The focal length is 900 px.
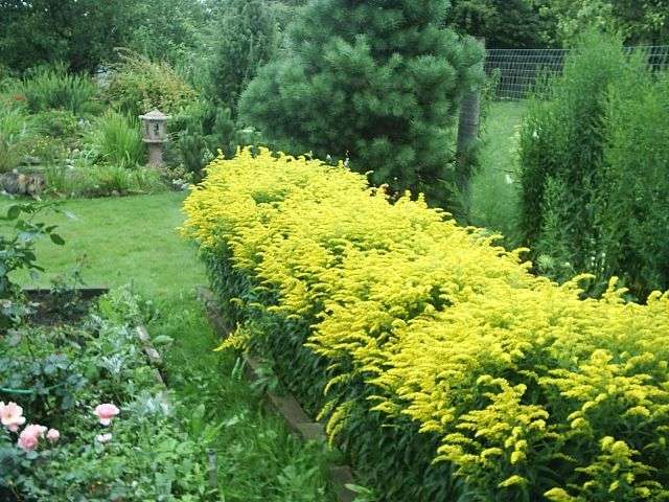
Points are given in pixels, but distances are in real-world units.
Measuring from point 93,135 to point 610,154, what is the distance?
979cm

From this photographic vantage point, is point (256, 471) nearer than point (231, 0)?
Yes

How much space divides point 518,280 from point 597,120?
256 centimetres

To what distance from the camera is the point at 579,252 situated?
5.68m

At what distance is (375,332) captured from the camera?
3.55m

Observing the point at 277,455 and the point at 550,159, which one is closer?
the point at 277,455

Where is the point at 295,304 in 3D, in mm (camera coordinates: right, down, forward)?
(-178, 244, 4082)

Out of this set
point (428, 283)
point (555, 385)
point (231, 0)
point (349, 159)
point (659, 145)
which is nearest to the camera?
point (555, 385)

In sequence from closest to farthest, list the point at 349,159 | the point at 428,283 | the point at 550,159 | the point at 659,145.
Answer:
the point at 428,283 < the point at 659,145 < the point at 550,159 < the point at 349,159

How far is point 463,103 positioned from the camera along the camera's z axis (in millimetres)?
7859

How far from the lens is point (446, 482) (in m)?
2.82

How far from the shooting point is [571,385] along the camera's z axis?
103 inches

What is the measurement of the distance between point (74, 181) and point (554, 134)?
7295mm

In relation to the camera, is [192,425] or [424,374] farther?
[192,425]

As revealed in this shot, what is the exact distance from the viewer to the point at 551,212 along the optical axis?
562 cm

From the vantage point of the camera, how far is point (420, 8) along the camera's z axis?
7.67m

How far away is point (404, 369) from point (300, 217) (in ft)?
6.69

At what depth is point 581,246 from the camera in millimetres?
5684

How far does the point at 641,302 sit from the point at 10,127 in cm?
1024

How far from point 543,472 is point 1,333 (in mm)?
3096

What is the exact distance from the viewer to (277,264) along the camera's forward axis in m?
4.43

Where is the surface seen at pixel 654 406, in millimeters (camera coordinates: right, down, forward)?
(891, 432, 2506)

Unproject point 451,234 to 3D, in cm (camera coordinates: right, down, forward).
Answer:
(57, -8, 440)
